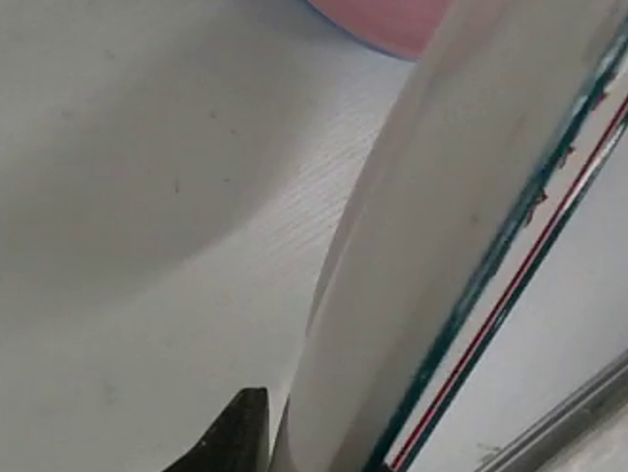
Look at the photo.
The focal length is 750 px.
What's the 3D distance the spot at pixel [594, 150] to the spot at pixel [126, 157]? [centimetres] 22.0 centimetres.
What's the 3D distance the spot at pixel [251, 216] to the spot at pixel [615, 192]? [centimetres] 19.2 centimetres.
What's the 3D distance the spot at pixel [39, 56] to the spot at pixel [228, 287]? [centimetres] 10.7 centimetres.
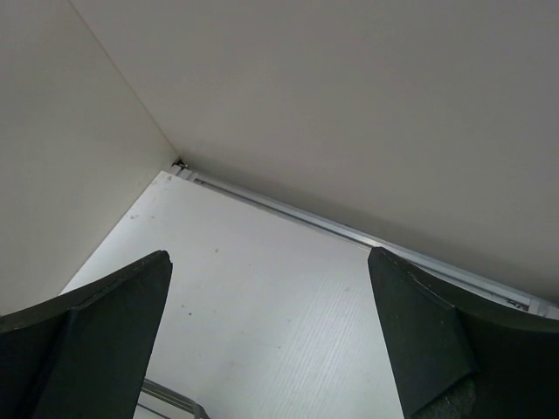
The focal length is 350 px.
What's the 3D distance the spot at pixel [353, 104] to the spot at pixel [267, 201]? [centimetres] 28.6 centimetres.
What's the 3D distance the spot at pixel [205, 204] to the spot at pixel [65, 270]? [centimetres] 25.8 centimetres.
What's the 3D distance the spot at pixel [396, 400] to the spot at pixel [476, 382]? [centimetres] 39.1 centimetres.
